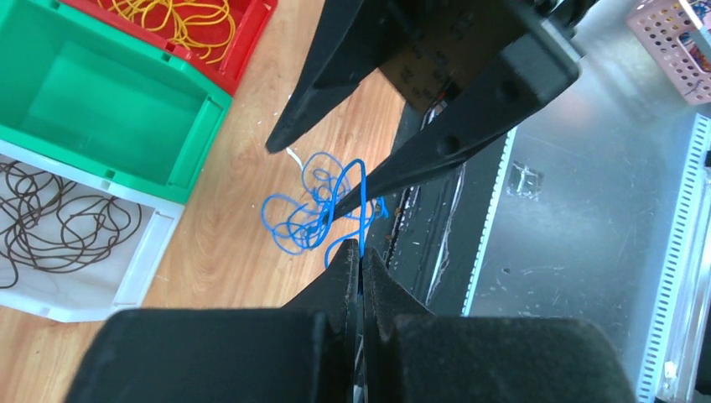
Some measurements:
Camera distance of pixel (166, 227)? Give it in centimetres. Roughly 35.5 centimetres from the viewpoint.
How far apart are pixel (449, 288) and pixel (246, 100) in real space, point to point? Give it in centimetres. About 34.3 centimetres apart.
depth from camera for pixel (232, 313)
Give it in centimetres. 3.4 centimetres or so.
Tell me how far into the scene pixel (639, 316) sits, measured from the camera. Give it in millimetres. Close to 571 millimetres.
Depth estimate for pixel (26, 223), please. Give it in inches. Estimated at 13.4 inches.
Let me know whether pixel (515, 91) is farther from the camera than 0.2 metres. nope
